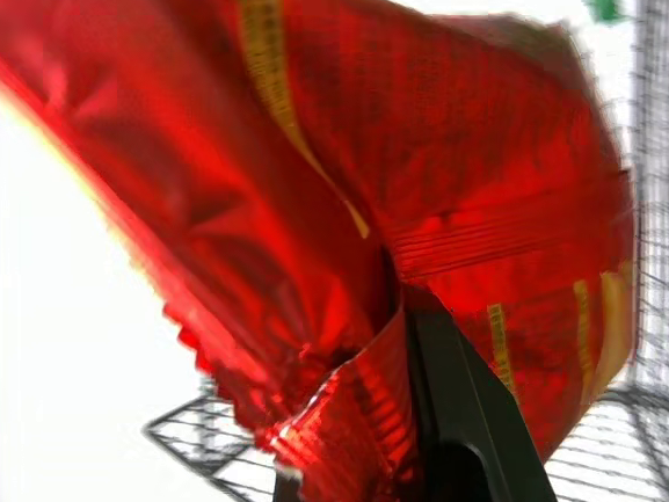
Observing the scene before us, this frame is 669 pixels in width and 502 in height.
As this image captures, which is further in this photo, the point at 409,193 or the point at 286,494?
the point at 409,193

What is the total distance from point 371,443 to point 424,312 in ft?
0.093

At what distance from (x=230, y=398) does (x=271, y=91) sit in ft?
0.157

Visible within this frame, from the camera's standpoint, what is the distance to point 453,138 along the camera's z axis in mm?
98

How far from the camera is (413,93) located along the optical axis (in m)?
0.090

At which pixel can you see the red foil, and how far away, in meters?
[433, 210], 0.100 meters

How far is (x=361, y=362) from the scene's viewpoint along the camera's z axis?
0.060 m

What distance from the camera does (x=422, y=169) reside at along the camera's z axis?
0.096 meters

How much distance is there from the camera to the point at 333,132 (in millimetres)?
81

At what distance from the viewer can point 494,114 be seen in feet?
0.335

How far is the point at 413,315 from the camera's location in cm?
8.1

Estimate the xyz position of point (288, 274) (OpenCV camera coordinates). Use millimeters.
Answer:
(-6, 3, 62)

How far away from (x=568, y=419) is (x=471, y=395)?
78 millimetres

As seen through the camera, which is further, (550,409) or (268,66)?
(550,409)

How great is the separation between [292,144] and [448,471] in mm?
53

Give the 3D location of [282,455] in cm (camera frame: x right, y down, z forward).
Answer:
(-0.7, 2.8, 6.1)

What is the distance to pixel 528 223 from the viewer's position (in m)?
0.109
